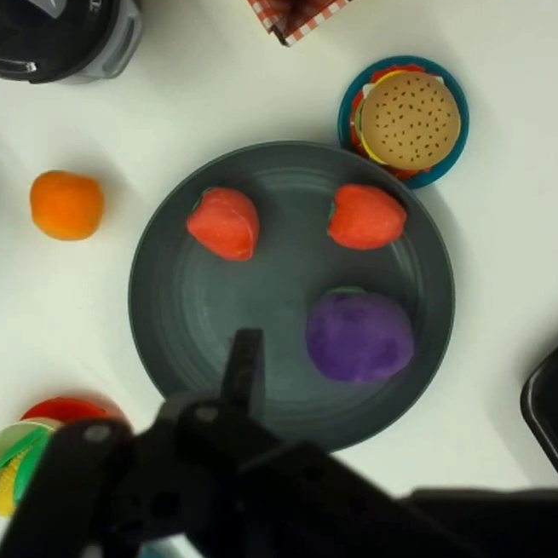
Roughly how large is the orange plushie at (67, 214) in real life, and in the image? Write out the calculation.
Real size ≈ 5.1 cm
Endpoints: (67, 171), (67, 240)
Apparent size = 240 - 171 = 69 px
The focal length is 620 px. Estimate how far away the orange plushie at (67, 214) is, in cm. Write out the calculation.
Distance from the camera = focal length * real size / apparent size = 620 * 5.1 / 69 = 45.8 cm
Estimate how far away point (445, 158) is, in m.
0.478
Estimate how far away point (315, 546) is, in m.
0.082
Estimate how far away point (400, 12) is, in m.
0.469
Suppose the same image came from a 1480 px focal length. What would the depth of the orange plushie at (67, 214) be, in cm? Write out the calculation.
Distance from the camera = focal length * real size / apparent size = 1480 * 5.1 / 69 = 109.4 cm
